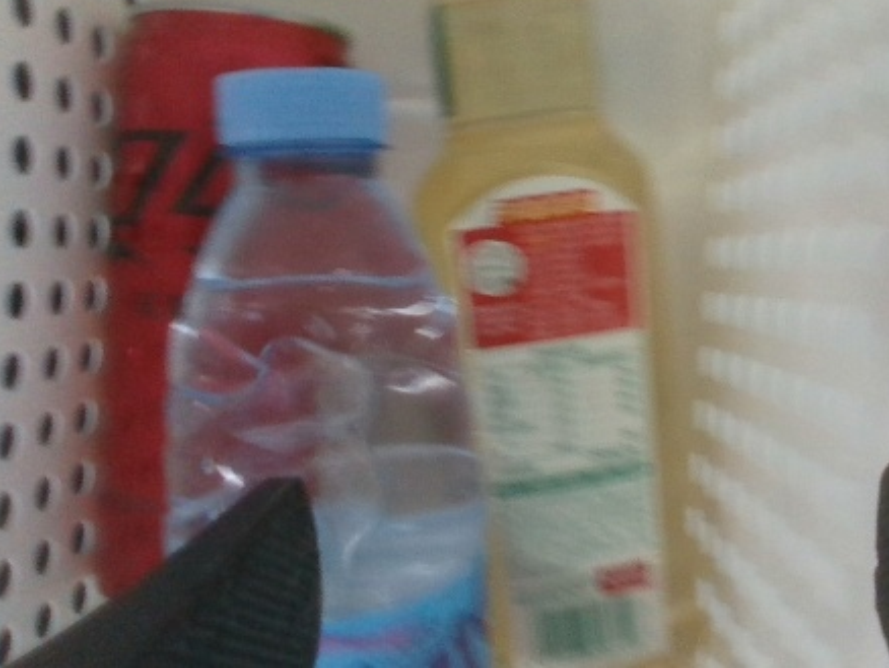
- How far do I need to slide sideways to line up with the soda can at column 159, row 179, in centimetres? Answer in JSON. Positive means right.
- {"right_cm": -10.3}
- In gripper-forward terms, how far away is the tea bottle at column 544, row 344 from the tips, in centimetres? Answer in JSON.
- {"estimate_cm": 9.5}
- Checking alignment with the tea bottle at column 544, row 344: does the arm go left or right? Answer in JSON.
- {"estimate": "left"}
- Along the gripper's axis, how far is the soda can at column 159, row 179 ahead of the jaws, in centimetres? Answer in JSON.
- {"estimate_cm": 11.6}
